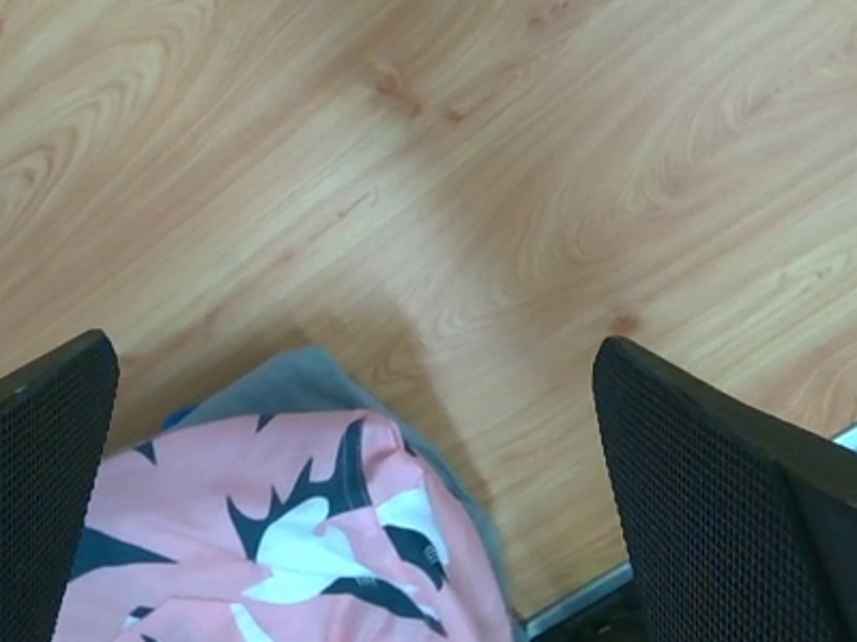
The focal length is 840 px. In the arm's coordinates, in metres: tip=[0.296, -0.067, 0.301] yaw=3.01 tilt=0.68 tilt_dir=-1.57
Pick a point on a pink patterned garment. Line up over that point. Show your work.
Pink patterned garment: pixel (284, 587)
Spot straight below the gripper: (417, 177)
Offset right in the image ≈ -0.053 m
Offset up in the image ≈ -0.176 m
Image right, in the arm's axes = (cos(yaw), sin(yaw)) = (cos(3.01), sin(3.01)) = (-0.991, 0.131)
Image up, in the arm's axes = (-sin(yaw), cos(yaw)) = (-0.131, -0.991)
Move = offset right × image right + offset up × image up = -0.053 × (-0.991, 0.131) + (-0.176) × (-0.131, -0.991) = (0.076, 0.167) m
Goal = tip + move = (0.296, -0.067) + (0.076, 0.167) = (0.372, 0.100) m
Distance to move = √(0.076² + 0.167²) = 0.183 m
Lined up before moving (within 0.02 m)? 0.183 ≥ 0.02, so no
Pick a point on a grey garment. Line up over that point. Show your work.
Grey garment: pixel (303, 378)
Spot straight below the gripper: (417, 177)
Offset right in the image ≈ -0.053 m
Offset up in the image ≈ -0.096 m
Image right, in the arm's axes = (cos(yaw), sin(yaw)) = (cos(3.01), sin(3.01)) = (-0.991, 0.131)
Image up, in the arm's axes = (-sin(yaw), cos(yaw)) = (-0.131, -0.991)
Move = offset right × image right + offset up × image up = -0.053 × (-0.991, 0.131) + (-0.096) × (-0.131, -0.991) = (0.065, 0.088) m
Goal = tip + move = (0.296, -0.067) + (0.065, 0.088) = (0.361, 0.021) m
Distance to move = √(0.065² + 0.088²) = 0.109 m
Lined up before moving (within 0.02 m)? 0.109 ≥ 0.02, so no
